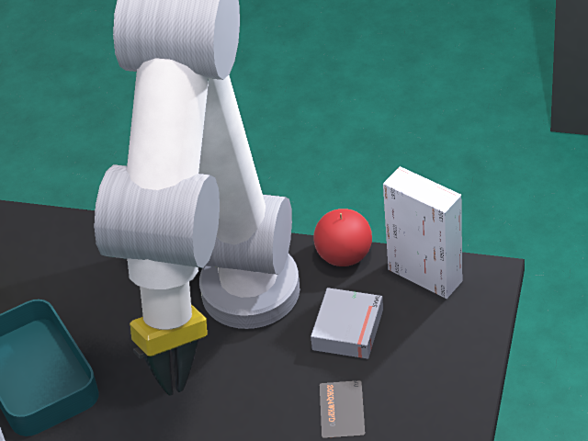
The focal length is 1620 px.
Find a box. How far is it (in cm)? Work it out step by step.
Location: (347, 322)
Opposite edges: (317, 318), (377, 327)
Size in the image = √((377 - 317)² + (327 - 318)²) = 61 px
Physical size ≈ 7.9 cm
Depth = focal length · physical size / size in the image = 1620 · 7.9 / 61 = 209.8 cm
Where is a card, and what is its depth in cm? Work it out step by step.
Location: (342, 409)
Opposite edges: (321, 410), (362, 407)
Size in the image = √((362 - 321)² + (410 - 407)²) = 41 px
Physical size ≈ 5.2 cm
Depth = focal length · physical size / size in the image = 1620 · 5.2 / 41 = 205.5 cm
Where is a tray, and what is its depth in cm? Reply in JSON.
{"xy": [41, 369], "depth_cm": 212.9}
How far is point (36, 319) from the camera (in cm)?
218.8
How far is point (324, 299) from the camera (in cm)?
214.0
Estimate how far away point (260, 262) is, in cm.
206.6
